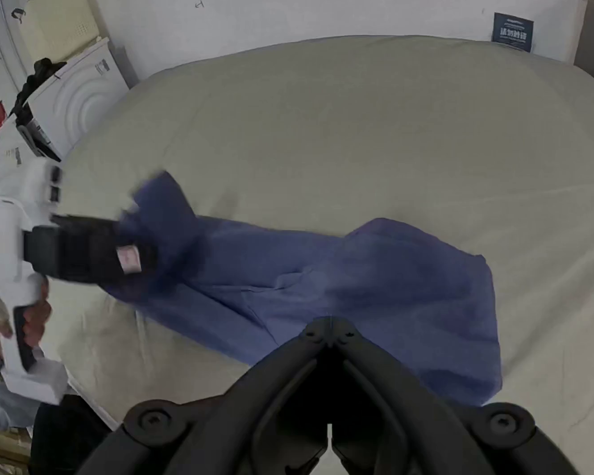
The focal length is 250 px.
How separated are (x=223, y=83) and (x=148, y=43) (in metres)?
0.891

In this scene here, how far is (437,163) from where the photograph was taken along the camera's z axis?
28.9 centimetres

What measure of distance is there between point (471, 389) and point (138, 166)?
626mm

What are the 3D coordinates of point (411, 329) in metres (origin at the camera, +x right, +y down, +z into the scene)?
(0.073, 0.063, 0.150)

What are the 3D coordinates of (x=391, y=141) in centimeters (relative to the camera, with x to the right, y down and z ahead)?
(13.6, -13.9, 33.0)

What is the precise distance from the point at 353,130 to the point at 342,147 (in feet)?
0.147

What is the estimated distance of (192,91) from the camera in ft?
2.151

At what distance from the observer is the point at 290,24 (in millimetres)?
764

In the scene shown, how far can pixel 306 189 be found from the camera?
31.7 cm

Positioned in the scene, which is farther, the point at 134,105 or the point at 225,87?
the point at 134,105

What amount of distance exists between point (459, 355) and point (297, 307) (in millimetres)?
121

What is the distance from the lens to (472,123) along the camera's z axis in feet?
1.018

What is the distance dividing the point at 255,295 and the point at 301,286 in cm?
4.3

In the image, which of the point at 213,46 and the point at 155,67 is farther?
the point at 155,67

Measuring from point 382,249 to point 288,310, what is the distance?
8.6 centimetres

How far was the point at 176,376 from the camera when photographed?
0.747 feet

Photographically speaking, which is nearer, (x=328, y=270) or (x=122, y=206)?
(x=328, y=270)

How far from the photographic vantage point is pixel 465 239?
0.227 m

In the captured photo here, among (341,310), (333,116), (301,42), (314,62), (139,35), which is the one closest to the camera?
(341,310)

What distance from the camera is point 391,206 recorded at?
10.72 inches

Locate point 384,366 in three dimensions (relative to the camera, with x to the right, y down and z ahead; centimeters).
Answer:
(2.6, 4.1, 7.0)

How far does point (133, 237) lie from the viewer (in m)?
0.200

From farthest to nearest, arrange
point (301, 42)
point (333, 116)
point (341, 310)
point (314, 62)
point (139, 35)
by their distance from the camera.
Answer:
point (139, 35) > point (301, 42) > point (314, 62) > point (333, 116) > point (341, 310)
